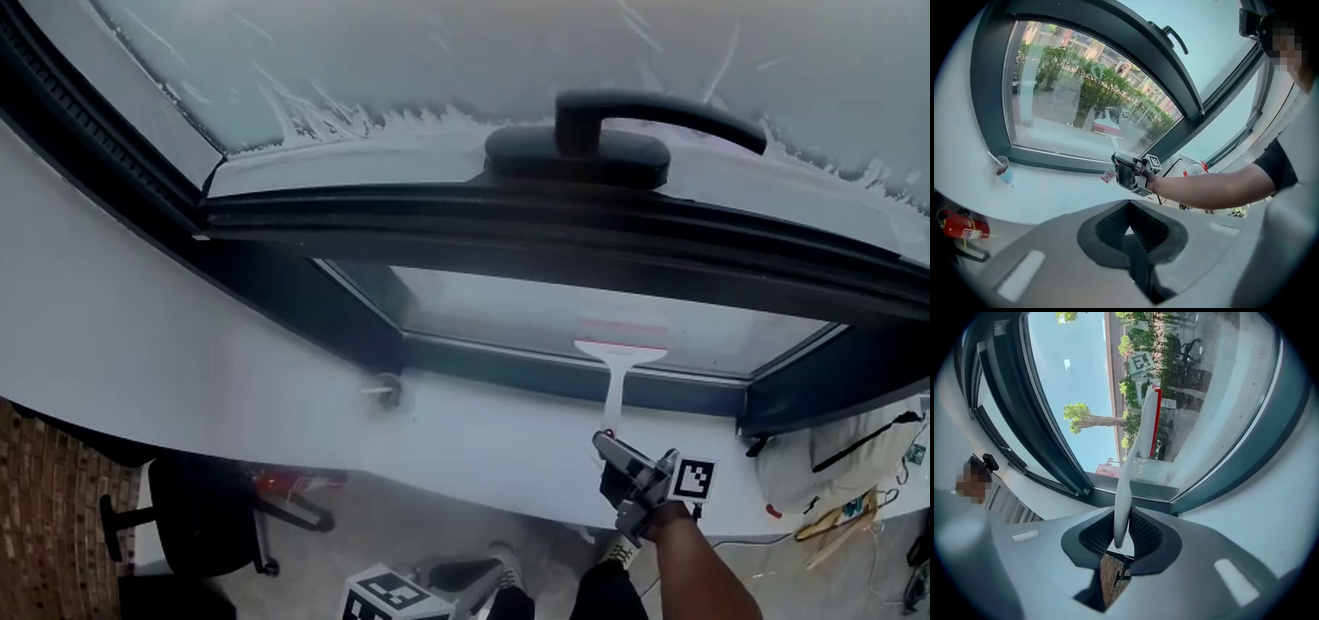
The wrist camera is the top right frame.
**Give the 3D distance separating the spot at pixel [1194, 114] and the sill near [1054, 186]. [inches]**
About 33.5 in

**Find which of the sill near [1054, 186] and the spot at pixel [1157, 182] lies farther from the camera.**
The sill near [1054, 186]

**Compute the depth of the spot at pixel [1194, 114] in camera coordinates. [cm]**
About 40.9 cm

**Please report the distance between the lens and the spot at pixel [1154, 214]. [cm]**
About 6.9 cm

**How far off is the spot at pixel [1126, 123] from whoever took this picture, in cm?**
About 48.0 cm

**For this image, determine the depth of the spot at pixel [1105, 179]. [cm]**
About 32.4 cm

